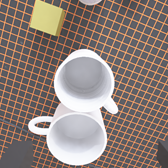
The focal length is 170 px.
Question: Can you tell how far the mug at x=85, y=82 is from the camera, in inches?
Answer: 12

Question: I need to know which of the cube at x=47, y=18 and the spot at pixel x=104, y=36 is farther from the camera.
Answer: spot at pixel x=104, y=36

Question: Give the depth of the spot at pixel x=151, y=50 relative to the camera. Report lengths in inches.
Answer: 12

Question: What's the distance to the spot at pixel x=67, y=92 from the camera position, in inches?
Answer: 9

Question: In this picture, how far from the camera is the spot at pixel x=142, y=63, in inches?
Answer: 12

